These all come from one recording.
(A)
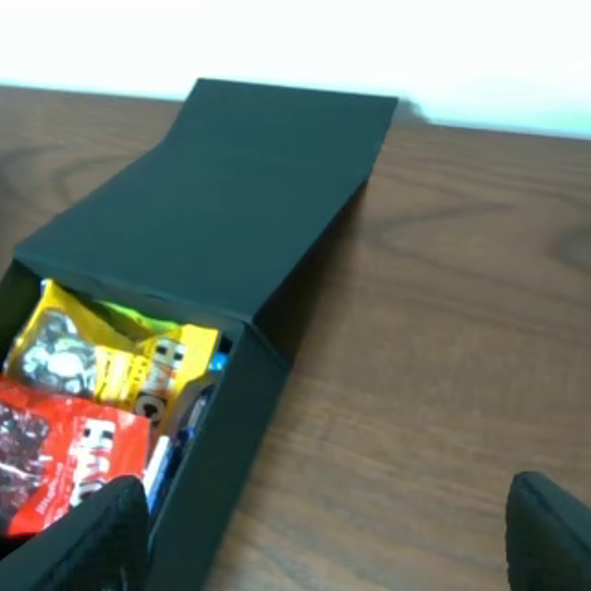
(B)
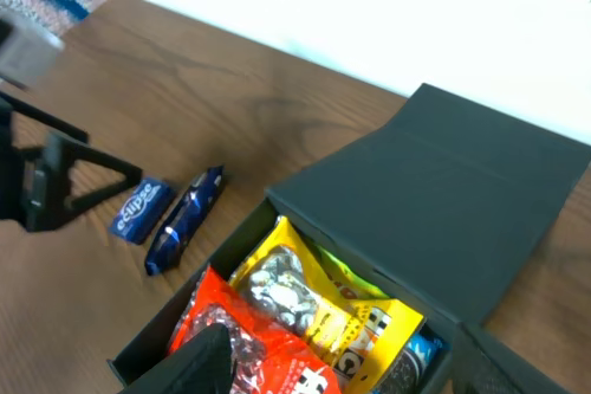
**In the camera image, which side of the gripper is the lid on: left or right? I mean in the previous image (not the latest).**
Left.

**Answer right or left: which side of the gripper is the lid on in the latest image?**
Right.

